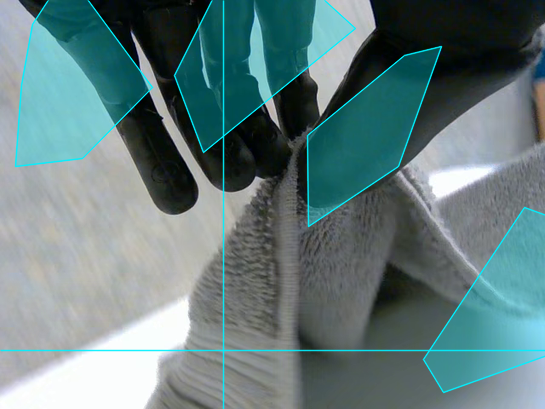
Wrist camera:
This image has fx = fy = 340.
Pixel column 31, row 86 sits 48.7 centimetres from the camera.
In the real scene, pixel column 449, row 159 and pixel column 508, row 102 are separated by 37.9 centimetres, point to point.
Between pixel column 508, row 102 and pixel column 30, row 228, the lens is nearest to pixel column 30, row 228.
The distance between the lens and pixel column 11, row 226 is 48.1 centimetres.
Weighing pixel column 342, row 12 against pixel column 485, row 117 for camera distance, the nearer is pixel column 342, row 12.
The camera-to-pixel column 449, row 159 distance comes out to 96.9 centimetres.
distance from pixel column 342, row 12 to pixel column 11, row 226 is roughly 76.9 centimetres
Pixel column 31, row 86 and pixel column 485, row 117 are 117.8 centimetres apart.
